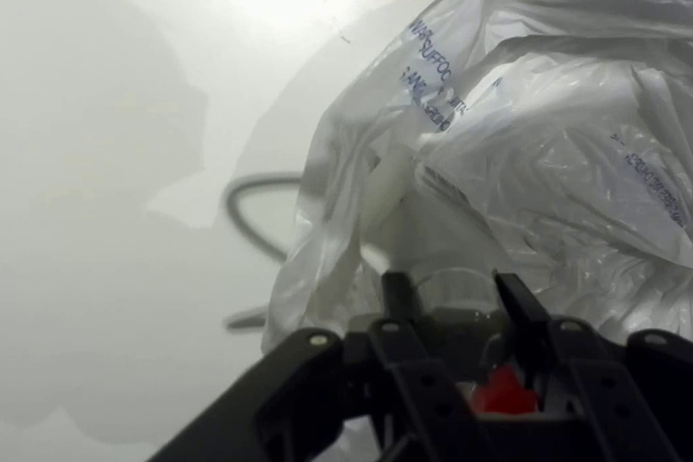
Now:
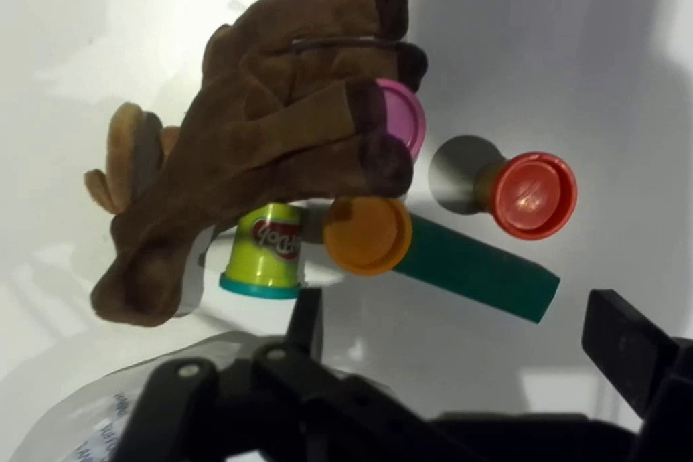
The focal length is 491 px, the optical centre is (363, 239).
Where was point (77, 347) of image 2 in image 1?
[314, 89]
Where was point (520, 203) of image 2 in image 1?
out of view
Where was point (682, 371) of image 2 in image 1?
on the gripper
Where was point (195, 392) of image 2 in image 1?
on the gripper
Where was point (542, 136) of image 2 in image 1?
out of view
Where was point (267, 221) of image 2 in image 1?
out of view
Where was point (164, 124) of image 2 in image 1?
out of view
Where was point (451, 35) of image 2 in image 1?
out of view
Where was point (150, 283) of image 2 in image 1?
out of view
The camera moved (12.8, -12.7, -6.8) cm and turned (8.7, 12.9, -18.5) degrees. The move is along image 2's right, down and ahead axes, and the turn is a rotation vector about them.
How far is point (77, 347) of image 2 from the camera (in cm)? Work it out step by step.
In image 1: (314, 89)
Lens distortion: small
With the camera's turn undone = (314, 89) rotated by (-8.7, -12.9, 18.5) degrees = (243, 137)
Shift in y = 137 - 347 = -210 px
Pixels from centre = 137 - 239 = -102 px
Depth = (focal length * move down - pixels from centre * move ahead) / shift = (491 * (-12.7) - (-102) * (-6.8)) / (-210) = (-6235.7 - 693.6) / (-210) = -6929.3 / (-210) = 33.0 cm
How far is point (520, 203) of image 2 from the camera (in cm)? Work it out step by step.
In image 1: out of view, so can't triangulate
Estimated depth ~ 29.2 cm
